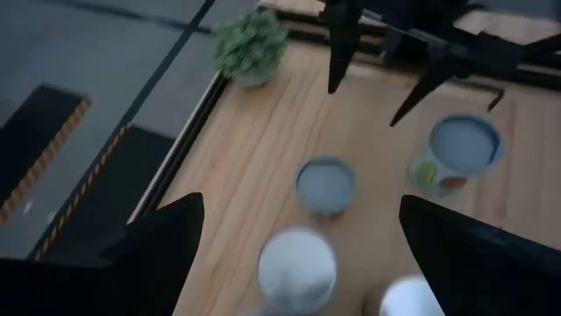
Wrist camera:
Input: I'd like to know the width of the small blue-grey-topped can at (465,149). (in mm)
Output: 59 mm.
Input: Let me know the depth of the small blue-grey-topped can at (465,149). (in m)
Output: 0.278 m.
